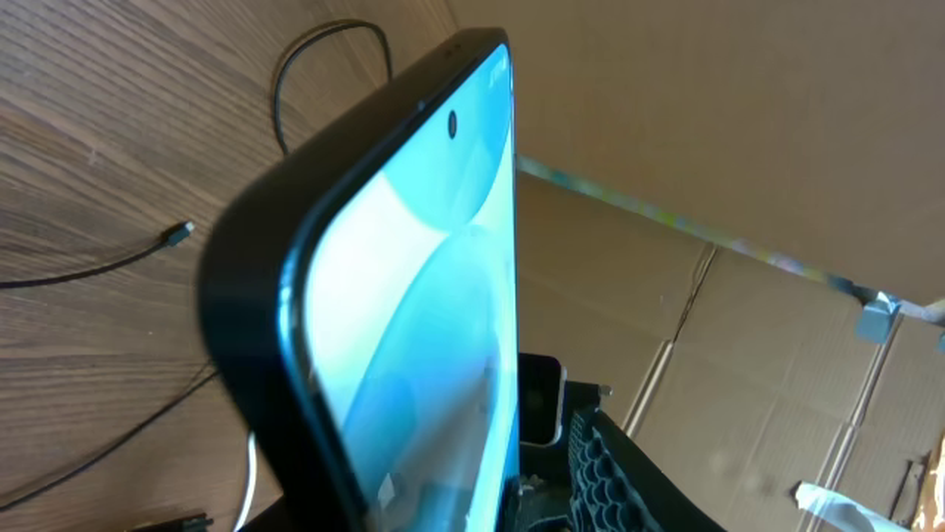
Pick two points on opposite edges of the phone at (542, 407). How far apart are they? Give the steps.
Physical span: about 4.1 cm
Edges: (542, 355), (542, 445)
Span in the image = 445 - 355 = 90 px
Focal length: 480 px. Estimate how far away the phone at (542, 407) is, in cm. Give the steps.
Distance from the camera = focal length * physical span / span in the image = 480 * 4.1 / 90 = 21.9 cm
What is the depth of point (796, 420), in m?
0.84
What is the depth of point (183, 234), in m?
0.43
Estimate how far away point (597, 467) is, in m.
0.09
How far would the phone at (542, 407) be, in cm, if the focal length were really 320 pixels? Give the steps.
Distance from the camera = focal length * physical span / span in the image = 320 * 4.1 / 90 = 14.6 cm
